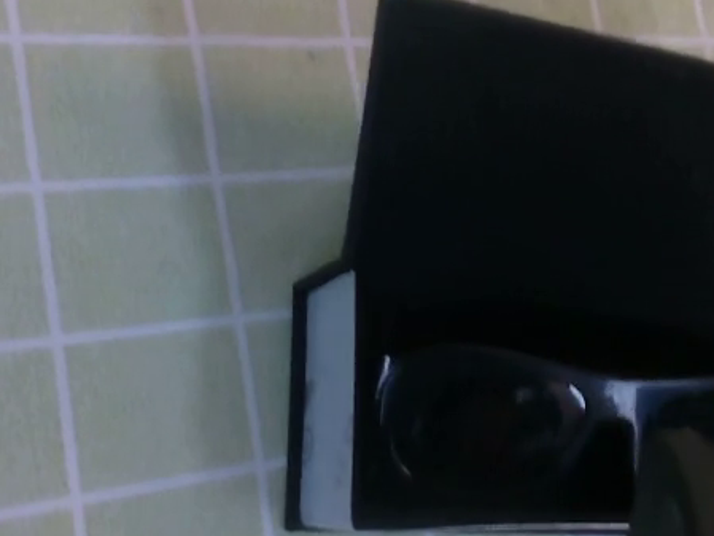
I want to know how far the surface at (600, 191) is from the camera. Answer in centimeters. roughly 26.6 centimeters
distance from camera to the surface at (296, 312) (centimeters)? roughly 29.2 centimeters
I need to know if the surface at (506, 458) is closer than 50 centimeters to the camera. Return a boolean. true
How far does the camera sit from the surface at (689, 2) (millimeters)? roughly 382 millimeters
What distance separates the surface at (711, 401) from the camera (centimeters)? roughly 28.4 centimeters
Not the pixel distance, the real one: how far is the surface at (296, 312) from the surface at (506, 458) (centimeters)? roughly 7.7 centimeters
